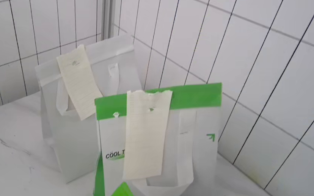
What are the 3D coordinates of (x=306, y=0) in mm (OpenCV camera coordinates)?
(226, -145, 484)

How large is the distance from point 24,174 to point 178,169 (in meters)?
0.343

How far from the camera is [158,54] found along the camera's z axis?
0.752 metres

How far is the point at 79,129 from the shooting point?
0.508 m

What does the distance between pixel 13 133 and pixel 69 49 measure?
0.323 meters

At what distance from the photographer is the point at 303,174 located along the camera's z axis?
57.7 cm

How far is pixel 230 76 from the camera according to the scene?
618 millimetres

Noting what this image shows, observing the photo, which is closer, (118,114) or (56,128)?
(118,114)

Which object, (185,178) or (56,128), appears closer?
(185,178)

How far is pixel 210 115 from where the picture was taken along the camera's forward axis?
0.432 metres

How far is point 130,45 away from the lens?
0.565 m

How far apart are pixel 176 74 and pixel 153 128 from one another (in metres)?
0.344

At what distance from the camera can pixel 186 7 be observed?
0.639m

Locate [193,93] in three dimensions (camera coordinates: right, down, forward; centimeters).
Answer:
(4.9, -0.6, 41.1)

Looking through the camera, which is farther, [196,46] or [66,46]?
[66,46]

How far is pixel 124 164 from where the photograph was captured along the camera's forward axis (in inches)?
15.32

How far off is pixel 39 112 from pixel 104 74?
27.2 cm

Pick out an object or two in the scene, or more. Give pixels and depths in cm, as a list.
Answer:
- white bag (80,142): 51.7 cm
